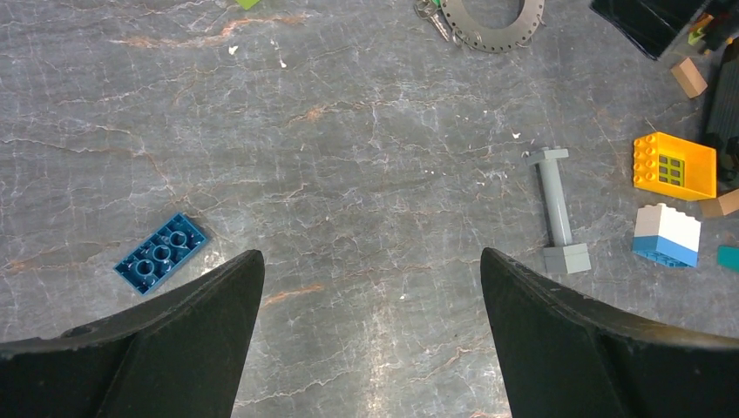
Query: The yellow grid block at x=673, y=161 — real length?
Result: 107 mm.
Query: I want to know how far the yellow grid block at x=673, y=161 is from the camera.
Result: 473 mm.
Query: How wide does the hand have to open to take the yellow grid block at x=673, y=161?
Result: 72 mm.
